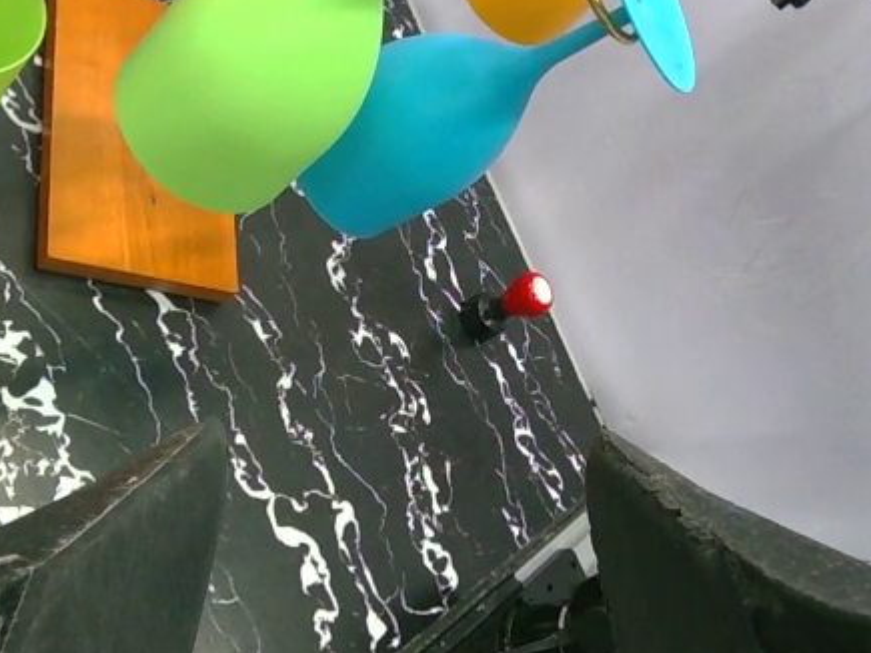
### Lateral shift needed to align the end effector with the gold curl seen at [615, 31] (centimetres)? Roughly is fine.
Right: 7 cm.

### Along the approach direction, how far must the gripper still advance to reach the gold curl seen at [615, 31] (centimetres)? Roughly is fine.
About 19 cm.

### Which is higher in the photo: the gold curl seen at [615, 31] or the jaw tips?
The gold curl seen at [615, 31].

